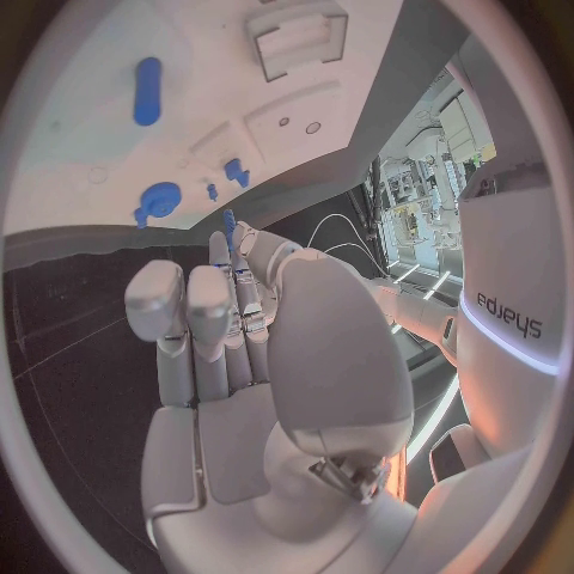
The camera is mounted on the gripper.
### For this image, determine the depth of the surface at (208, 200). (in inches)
11 inches

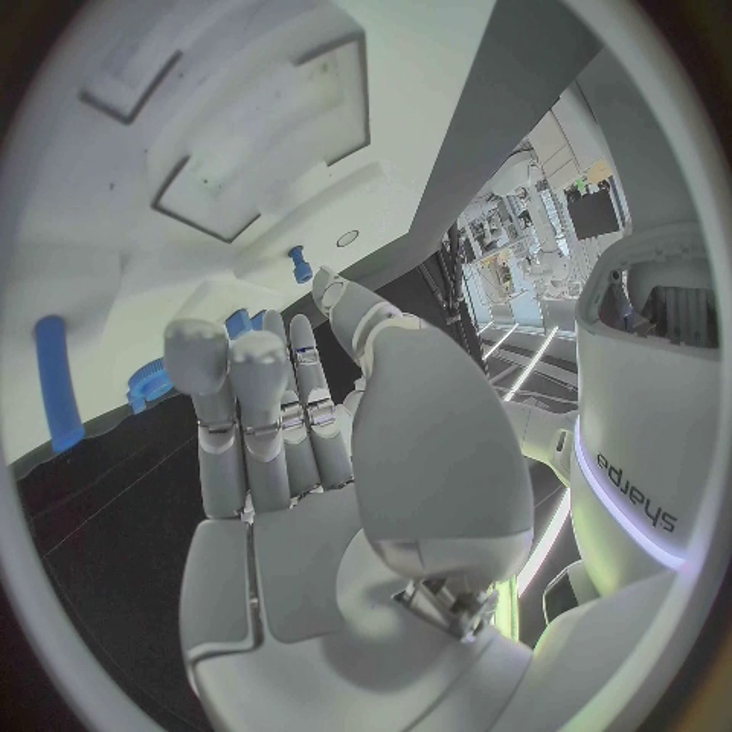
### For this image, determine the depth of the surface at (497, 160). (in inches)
6 inches

